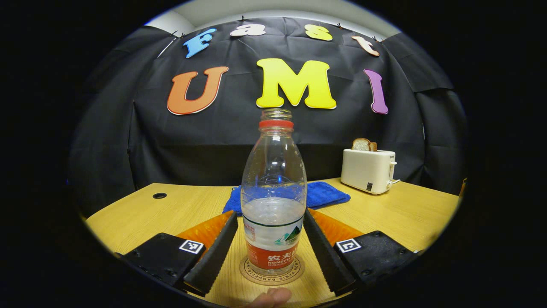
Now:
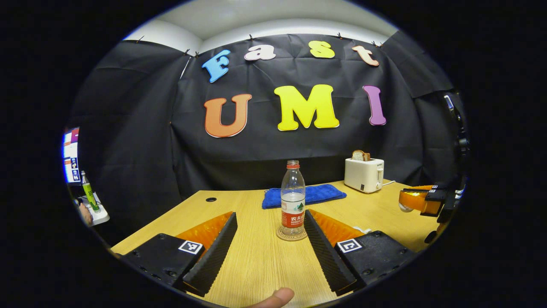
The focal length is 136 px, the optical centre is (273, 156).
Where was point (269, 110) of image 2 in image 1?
[248, 83]
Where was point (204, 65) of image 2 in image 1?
[186, 43]
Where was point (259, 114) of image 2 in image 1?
[234, 87]
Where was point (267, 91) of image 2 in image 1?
[249, 64]
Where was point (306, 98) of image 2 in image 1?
[296, 72]
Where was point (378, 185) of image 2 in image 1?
[389, 183]
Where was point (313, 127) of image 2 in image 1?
[303, 106]
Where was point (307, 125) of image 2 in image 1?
[295, 103]
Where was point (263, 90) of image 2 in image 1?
[244, 62]
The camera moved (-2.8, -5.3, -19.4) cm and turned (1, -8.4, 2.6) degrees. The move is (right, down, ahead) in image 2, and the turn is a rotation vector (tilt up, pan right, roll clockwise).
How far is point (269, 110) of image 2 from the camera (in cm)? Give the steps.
Match in image 1: (248, 83)
Lens distortion: too large to triangulate
Estimated depth ~ 69.1 cm
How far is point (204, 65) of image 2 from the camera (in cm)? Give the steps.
Match in image 1: (186, 43)
Lens distortion: too large to triangulate
Estimated depth ~ 75.3 cm
